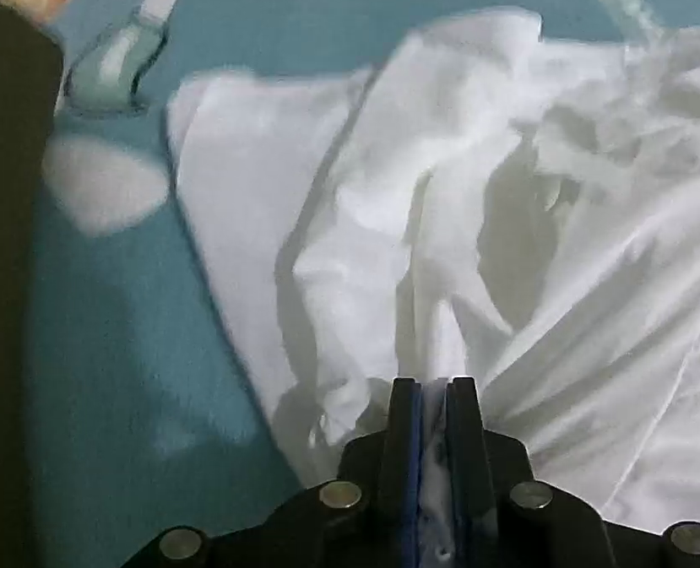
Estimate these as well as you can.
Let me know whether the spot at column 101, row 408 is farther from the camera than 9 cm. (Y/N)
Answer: Y
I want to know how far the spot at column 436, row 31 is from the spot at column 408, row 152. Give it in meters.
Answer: Straight-line distance, the spot at column 436, row 31 to the spot at column 408, row 152: 0.090 m.
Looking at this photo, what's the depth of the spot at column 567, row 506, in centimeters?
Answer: Relative to the camera, the spot at column 567, row 506 sits at a depth of 7.1 cm.
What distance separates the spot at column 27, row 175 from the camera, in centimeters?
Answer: The camera sees the spot at column 27, row 175 at a depth of 15.4 cm.
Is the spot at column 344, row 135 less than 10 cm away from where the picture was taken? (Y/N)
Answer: N
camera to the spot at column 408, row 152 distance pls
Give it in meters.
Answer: In camera coordinates, the spot at column 408, row 152 has a depth of 0.173 m.
